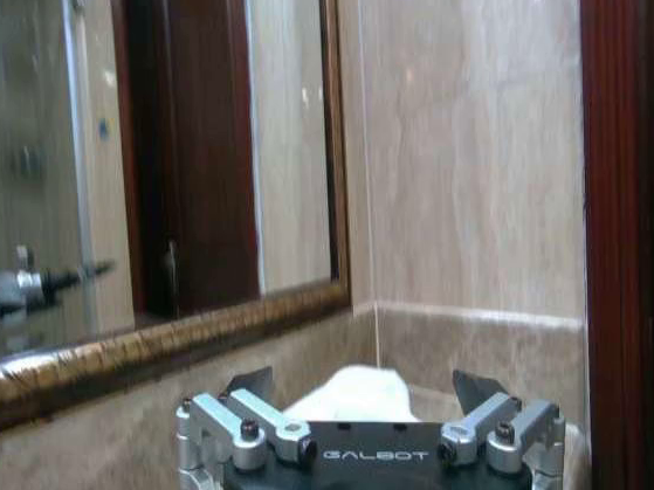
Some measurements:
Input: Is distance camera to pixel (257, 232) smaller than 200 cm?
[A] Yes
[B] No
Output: [A] Yes
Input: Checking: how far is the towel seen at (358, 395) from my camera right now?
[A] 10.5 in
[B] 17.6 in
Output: [B] 17.6 in
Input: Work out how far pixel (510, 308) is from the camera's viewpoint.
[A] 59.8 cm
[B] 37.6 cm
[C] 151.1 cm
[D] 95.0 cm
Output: [A] 59.8 cm
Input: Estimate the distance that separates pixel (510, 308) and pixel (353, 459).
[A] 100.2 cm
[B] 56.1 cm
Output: [B] 56.1 cm
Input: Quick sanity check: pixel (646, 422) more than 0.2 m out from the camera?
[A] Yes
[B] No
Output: [A] Yes
